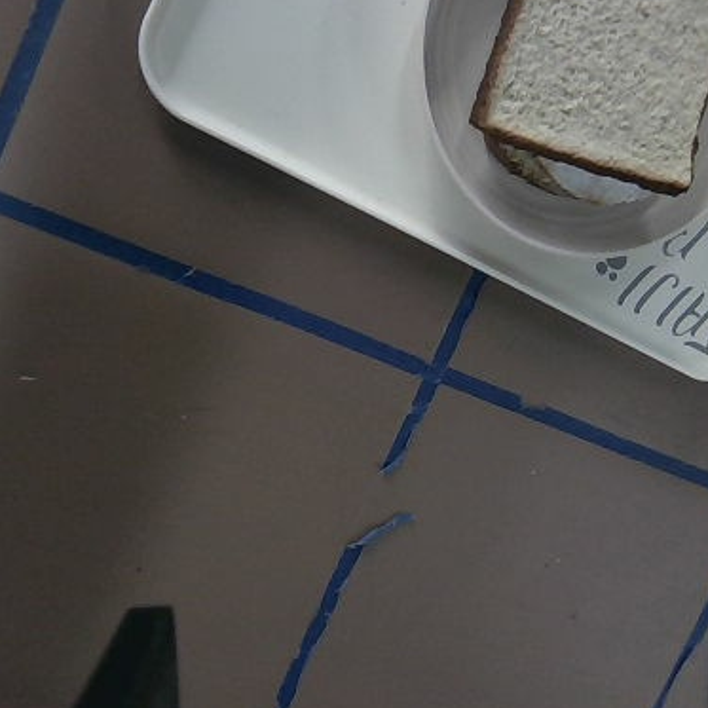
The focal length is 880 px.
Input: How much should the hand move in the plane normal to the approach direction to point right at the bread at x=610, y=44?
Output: 9.9cm right, 15.3cm up
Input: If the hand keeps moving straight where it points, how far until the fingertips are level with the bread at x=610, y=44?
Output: Around 27.0cm
